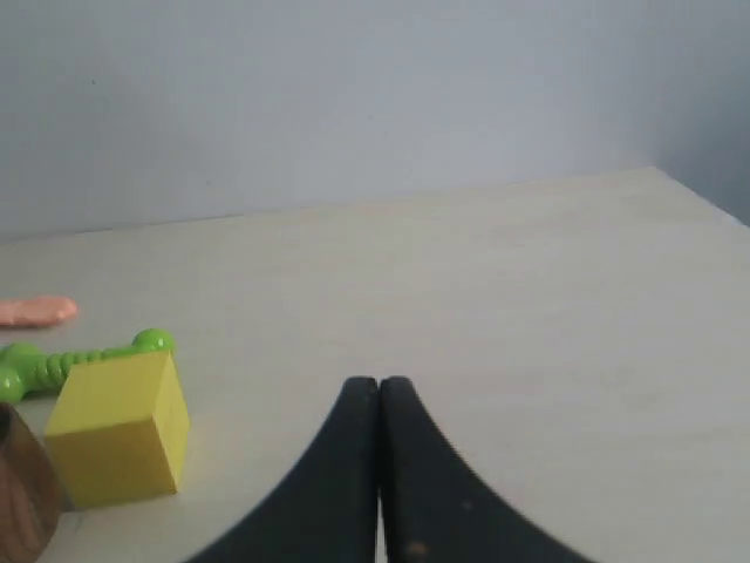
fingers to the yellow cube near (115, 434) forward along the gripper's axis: 172 millimeters
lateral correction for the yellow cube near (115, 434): Left
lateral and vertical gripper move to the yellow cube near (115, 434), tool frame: 144 millimeters to the left, 133 millimeters down
